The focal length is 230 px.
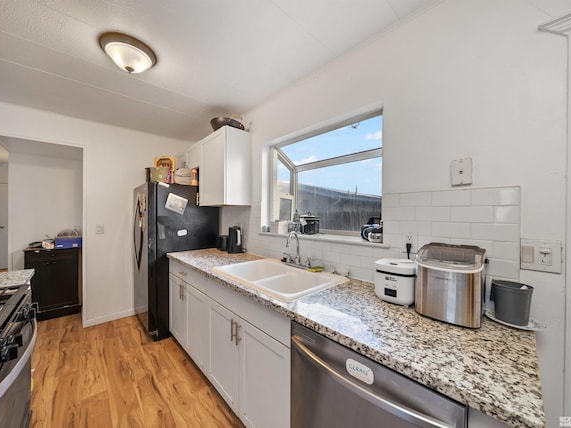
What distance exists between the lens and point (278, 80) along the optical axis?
6.26 feet

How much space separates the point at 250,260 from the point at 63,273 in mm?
2622

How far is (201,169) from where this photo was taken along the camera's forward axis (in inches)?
99.5

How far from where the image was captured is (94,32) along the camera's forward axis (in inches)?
53.4

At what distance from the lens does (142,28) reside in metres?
1.34

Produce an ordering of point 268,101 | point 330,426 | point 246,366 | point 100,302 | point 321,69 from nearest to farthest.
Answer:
1. point 330,426
2. point 246,366
3. point 321,69
4. point 268,101
5. point 100,302

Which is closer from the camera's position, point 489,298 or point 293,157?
point 489,298

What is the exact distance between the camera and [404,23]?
1.32 meters

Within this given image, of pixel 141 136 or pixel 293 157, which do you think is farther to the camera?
pixel 141 136

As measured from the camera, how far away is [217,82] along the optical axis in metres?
1.92

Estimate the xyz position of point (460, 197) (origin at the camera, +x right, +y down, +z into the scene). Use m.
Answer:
(0.84, -0.08, 1.12)

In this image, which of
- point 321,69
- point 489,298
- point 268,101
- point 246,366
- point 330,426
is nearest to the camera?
point 330,426

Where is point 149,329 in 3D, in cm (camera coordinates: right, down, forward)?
(-144, 122, 239)

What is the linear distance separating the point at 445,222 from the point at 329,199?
966 mm

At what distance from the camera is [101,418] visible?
1.43 m

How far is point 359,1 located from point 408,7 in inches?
10.6

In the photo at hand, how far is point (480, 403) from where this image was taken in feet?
1.75

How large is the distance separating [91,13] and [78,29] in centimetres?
19

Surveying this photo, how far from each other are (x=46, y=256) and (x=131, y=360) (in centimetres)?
186

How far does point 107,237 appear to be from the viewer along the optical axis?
2.80 metres

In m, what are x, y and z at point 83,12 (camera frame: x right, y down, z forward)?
(-1.10, -1.10, 1.22)

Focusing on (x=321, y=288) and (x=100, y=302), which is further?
(x=100, y=302)

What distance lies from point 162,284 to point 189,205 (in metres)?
0.86
